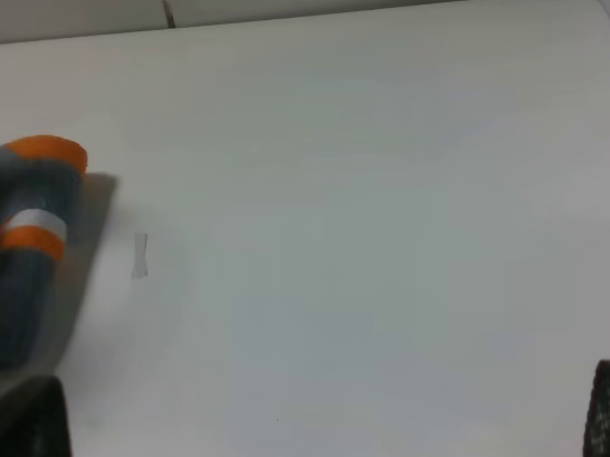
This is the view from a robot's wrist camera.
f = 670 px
> Relative to the gripper, how far over to the left or right is the towel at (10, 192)?
[A] 0.199m to the left
[B] 0.199m to the right
A
> Forward gap along the approach axis between gripper tips and the towel?
[A] 0.338m
[B] 0.514m
A
